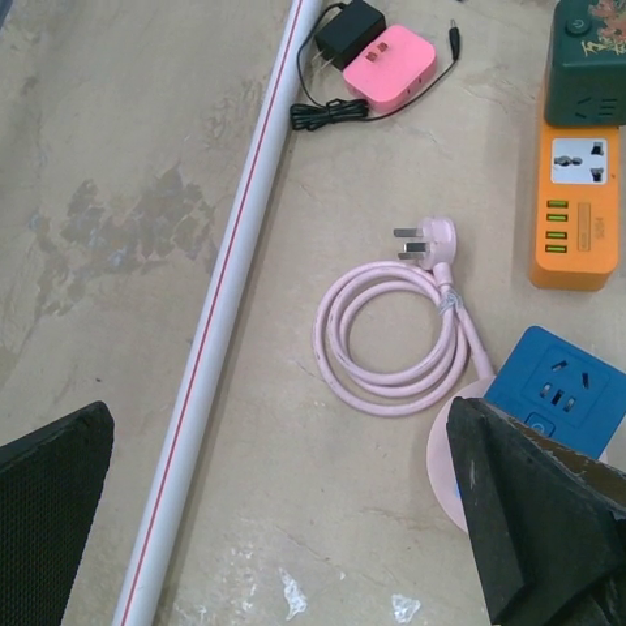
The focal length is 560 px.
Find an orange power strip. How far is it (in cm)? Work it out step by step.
Location: (577, 234)
Edges: (573, 290), (581, 128)
Span in the image = sqrt((581 - 573)^2 + (290 - 128)^2) = 162 px
Physical span ≈ 10.8 cm
Depth = focal length * physical span / span in the image = 560 * 10.8 / 162 = 37.3 cm
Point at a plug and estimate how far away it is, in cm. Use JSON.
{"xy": [350, 31], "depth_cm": 44.8}
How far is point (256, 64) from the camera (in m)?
0.495
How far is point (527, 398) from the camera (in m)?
0.274
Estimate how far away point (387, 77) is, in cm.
43.6
